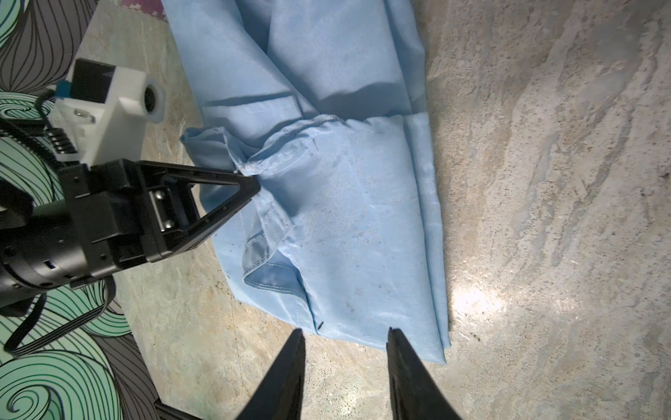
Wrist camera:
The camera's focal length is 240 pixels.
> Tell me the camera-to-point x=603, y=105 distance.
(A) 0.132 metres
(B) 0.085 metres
A
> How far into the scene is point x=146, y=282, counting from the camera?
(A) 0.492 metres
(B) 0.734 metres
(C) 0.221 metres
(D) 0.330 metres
A
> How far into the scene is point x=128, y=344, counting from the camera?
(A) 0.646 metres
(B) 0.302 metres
A
